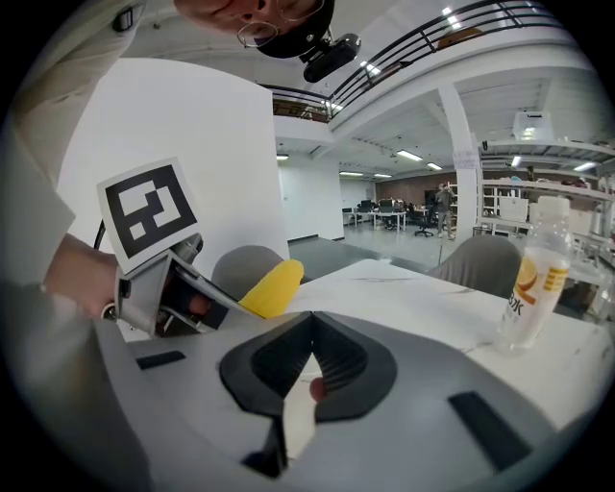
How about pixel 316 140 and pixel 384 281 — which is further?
pixel 316 140

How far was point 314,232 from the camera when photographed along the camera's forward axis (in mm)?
4469

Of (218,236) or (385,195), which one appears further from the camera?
(385,195)

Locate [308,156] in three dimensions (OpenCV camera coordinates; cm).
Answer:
(-5.2, -260.9, 410.1)

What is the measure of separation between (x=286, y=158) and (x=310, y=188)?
3.763 feet

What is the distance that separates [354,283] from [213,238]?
0.979 meters

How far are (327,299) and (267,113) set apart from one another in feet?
4.857

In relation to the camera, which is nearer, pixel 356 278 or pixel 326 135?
pixel 356 278

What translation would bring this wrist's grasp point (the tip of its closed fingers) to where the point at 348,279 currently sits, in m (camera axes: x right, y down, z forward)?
(0.104, 0.046, 0.253)

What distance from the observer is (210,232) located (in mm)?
891

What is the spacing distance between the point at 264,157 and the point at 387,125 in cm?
321.8

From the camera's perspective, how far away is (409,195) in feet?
15.146

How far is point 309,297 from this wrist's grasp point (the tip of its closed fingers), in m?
0.218

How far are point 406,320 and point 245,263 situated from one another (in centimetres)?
59.2

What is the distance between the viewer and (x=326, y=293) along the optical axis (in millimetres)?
314

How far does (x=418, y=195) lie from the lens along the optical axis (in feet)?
14.501

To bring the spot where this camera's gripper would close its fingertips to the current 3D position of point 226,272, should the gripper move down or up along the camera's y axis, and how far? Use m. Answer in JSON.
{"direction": "down", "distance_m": 0.073}

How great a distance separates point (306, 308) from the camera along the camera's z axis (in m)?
0.271

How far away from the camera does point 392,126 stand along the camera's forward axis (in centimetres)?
254.6

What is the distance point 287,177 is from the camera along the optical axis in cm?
391.1

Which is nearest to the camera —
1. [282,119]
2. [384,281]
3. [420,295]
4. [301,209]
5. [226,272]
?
[420,295]

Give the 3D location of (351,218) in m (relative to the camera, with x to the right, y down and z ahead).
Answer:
(1.462, -0.795, 5.076)

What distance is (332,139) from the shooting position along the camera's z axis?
2.879 m

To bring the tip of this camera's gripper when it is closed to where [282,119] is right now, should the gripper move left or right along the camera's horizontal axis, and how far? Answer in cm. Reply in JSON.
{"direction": "left", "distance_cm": 56.1}

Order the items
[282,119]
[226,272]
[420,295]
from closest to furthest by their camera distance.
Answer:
[420,295], [226,272], [282,119]

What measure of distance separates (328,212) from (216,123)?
3992 millimetres

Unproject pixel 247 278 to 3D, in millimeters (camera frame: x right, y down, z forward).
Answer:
(-261, 155, 560)
